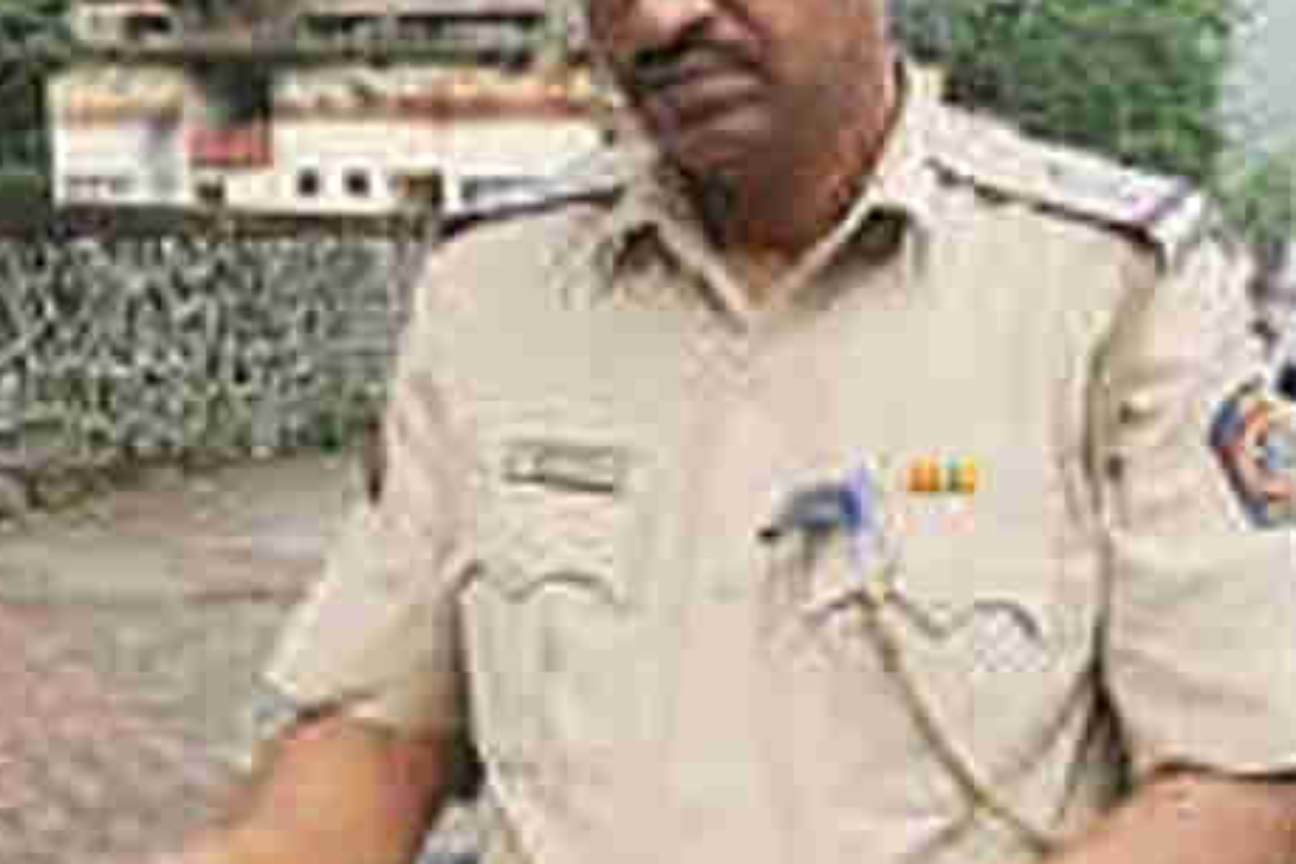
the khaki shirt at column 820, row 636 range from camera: 159 centimetres
